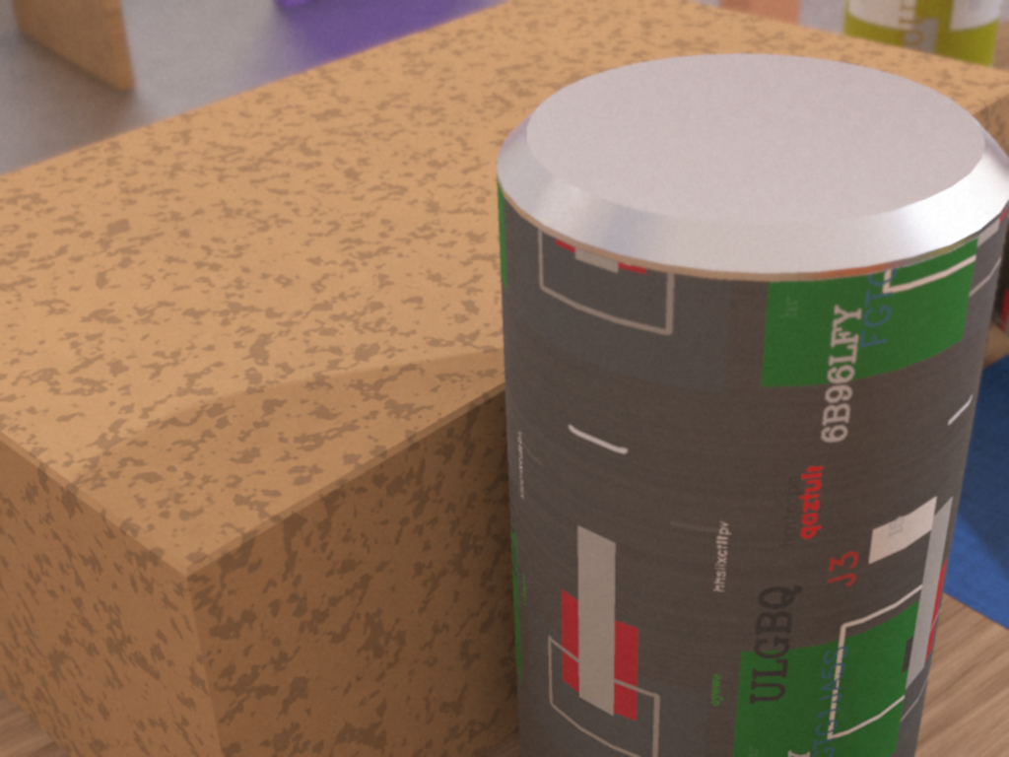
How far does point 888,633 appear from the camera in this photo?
0.616 feet

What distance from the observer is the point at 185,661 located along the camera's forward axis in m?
0.192

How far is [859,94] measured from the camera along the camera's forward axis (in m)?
0.187

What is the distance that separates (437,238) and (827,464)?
0.113 meters

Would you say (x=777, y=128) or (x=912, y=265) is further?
(x=777, y=128)

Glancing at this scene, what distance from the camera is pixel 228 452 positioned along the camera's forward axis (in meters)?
0.202

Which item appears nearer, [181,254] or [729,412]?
[729,412]

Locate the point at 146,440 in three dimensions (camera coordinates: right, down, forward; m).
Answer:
(-0.053, 0.009, 0.206)

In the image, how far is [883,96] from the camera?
0.612 ft

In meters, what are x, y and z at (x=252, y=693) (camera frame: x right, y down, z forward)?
(-0.036, 0.045, 0.197)

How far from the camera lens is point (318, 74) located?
0.342m

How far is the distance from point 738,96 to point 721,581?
0.215 ft

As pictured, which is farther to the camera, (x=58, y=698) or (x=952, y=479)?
(x=58, y=698)

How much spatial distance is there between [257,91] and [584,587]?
189 mm

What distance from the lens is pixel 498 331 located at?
0.230 meters

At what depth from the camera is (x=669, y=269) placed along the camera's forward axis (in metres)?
0.156

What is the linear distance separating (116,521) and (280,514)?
2.3 centimetres
